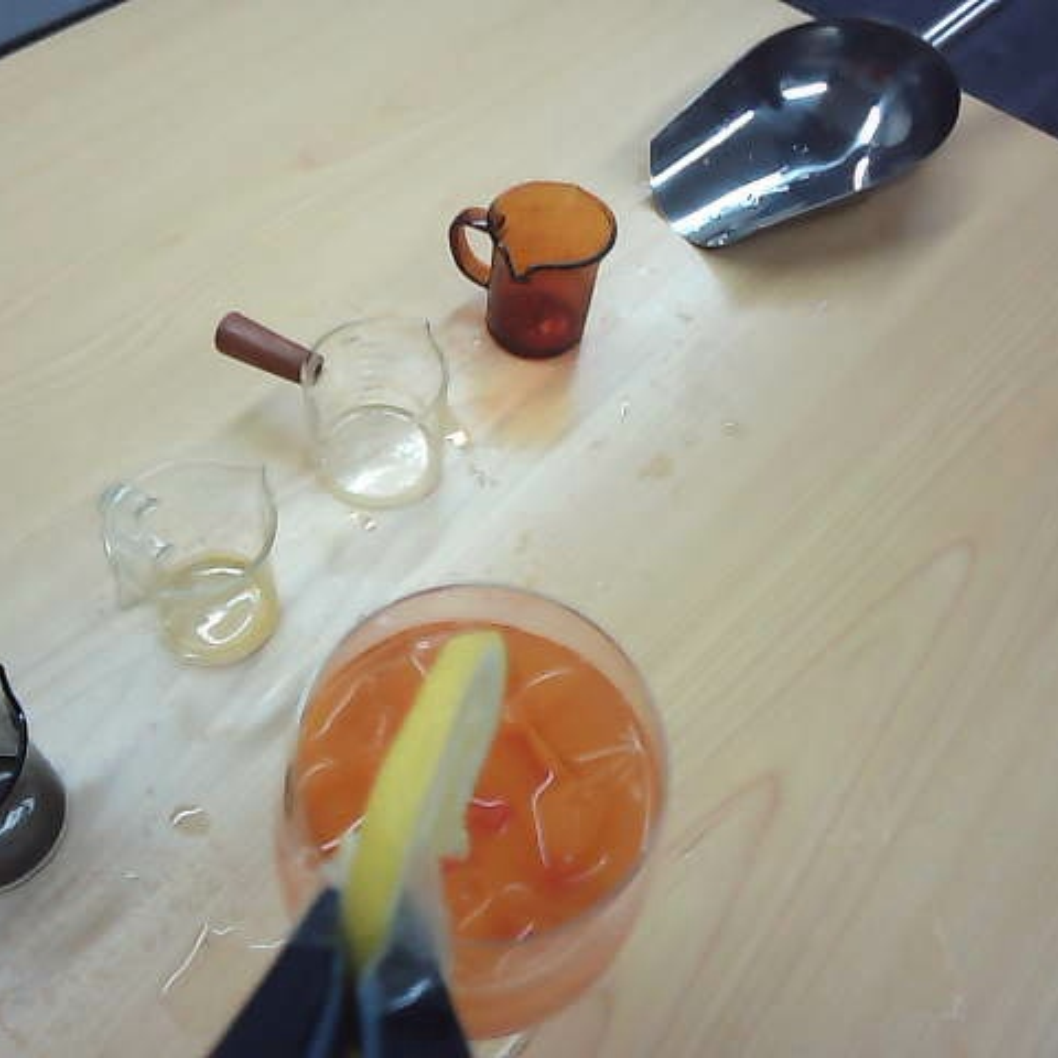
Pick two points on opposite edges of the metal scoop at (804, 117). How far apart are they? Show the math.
Real size ≈ 17.4 cm
Edges: (651, 178), (947, 62)
Size in the image = √((947 - 651)² + (178 - 62)²) = 318 px
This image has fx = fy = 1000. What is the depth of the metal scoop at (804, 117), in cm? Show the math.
Distance = focal length · real size / size in the image = 1000 · 17.4 / 318 = 54.7 cm
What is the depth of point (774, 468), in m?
0.462
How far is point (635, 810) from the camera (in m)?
0.185
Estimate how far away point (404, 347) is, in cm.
48.5
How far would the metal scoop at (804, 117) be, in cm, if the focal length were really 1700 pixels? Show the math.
Distance = focal length · real size / size in the image = 1700 · 17.4 / 318 = 93.0 cm
